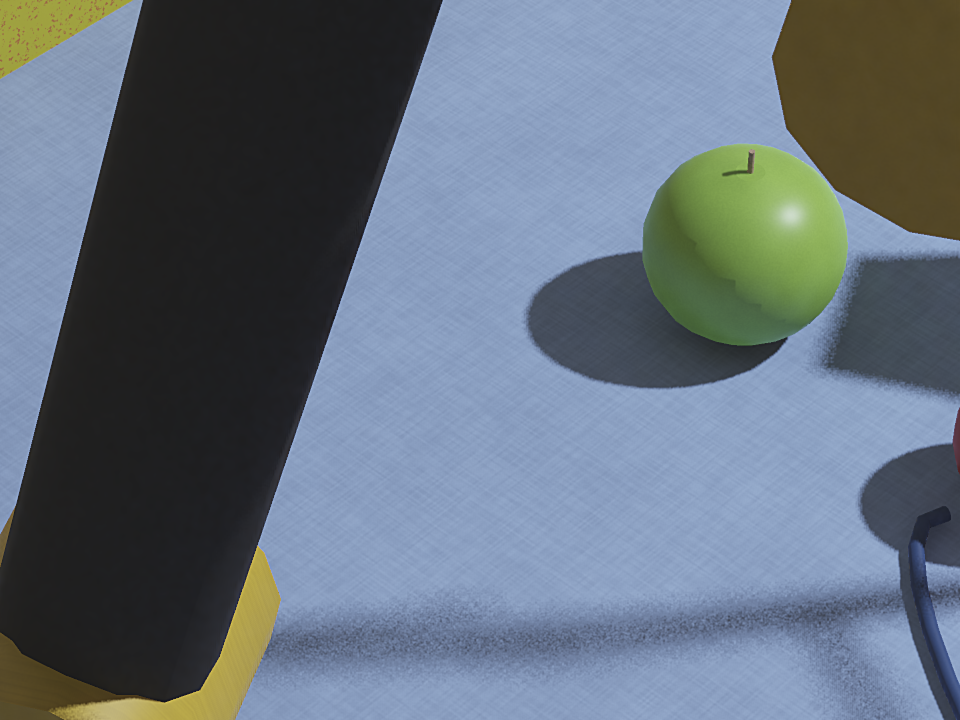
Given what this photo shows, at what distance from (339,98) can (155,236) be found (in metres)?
0.066

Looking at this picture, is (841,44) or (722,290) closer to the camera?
(841,44)

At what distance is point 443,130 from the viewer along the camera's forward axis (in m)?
1.390

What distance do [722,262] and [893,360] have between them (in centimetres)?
9.1

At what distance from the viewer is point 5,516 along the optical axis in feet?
4.005

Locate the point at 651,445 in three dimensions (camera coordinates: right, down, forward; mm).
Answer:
(66, 33, 1250)

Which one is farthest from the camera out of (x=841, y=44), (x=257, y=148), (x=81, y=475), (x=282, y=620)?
(x=282, y=620)

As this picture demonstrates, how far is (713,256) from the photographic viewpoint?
4.078 ft

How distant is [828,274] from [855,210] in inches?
4.05

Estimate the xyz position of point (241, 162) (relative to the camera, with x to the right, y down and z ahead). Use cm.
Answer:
(-5.5, -4.5, 74.9)

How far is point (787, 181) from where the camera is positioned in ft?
4.111

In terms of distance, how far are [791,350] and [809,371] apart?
1.4 centimetres

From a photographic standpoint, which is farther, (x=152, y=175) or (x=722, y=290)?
(x=722, y=290)

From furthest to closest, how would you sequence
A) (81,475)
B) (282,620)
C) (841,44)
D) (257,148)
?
(282,620)
(81,475)
(257,148)
(841,44)

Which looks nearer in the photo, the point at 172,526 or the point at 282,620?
the point at 172,526

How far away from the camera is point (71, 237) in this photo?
133.8 centimetres

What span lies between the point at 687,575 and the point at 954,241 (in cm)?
22.3

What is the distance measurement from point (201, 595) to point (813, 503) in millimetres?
408

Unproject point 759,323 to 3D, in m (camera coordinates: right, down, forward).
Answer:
(0.108, -0.014, 1.254)

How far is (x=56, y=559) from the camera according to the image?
86.6 cm

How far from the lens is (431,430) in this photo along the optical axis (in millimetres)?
1256

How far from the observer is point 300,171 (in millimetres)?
752

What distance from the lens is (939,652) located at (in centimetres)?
116.5
